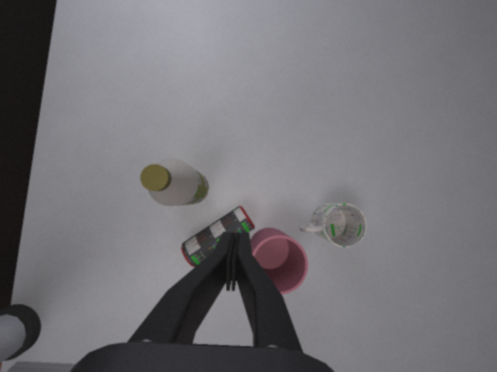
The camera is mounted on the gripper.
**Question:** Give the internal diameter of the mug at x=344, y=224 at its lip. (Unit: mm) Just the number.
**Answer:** 72

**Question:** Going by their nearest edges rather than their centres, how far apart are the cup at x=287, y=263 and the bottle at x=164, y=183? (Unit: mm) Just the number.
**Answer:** 121

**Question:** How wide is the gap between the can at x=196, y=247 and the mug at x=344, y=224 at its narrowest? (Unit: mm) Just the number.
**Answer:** 84

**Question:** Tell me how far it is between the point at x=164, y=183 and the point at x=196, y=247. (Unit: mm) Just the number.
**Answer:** 176

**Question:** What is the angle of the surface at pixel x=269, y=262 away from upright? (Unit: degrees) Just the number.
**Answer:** 90

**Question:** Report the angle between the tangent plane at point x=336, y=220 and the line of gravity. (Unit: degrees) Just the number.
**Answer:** 90

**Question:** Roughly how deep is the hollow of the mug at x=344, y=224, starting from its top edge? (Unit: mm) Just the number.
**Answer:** 67

